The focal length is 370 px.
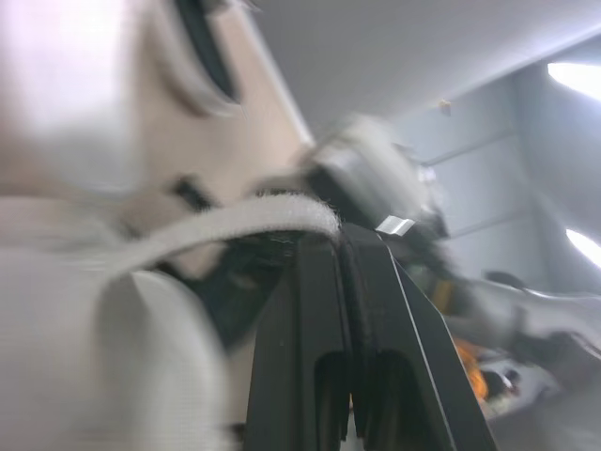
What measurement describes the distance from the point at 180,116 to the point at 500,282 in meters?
0.349

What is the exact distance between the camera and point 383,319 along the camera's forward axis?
60mm

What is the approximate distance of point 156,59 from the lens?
27.4cm

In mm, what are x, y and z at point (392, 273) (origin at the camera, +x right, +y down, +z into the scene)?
(17, 10, 70)

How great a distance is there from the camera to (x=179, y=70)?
0.902 feet

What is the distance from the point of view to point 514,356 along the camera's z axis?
33.7cm

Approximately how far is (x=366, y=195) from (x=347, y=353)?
10.1cm

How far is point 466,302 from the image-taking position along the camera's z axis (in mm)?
345

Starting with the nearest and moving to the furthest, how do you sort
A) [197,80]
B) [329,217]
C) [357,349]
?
[357,349] → [329,217] → [197,80]

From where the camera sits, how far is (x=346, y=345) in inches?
2.31

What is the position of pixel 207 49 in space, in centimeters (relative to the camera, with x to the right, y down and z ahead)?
(-8.0, -14.5, 31.1)

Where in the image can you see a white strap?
(235,218)

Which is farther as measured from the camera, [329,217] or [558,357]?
[558,357]

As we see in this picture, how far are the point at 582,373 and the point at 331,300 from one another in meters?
0.350

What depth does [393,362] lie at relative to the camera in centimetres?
5.7

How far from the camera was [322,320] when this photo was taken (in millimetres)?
60

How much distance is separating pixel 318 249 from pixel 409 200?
9.0 centimetres
